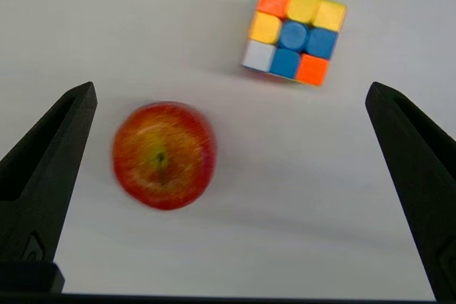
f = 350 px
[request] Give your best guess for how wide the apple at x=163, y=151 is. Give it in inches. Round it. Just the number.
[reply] 3
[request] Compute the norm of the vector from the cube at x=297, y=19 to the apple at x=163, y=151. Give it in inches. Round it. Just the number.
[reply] 5
